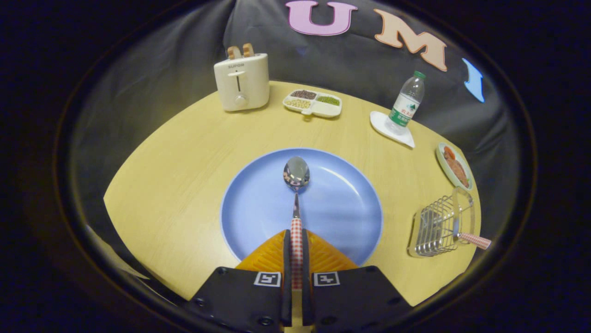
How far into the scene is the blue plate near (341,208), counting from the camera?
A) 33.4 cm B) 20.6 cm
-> B
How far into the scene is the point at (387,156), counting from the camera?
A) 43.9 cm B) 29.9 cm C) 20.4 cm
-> B
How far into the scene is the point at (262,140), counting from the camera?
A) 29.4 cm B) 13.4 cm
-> A
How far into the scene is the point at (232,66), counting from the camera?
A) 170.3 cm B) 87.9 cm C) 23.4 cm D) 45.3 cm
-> C
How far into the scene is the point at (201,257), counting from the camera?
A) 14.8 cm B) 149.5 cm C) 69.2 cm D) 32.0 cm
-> A
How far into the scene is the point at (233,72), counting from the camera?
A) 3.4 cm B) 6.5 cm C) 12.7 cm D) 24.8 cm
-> D
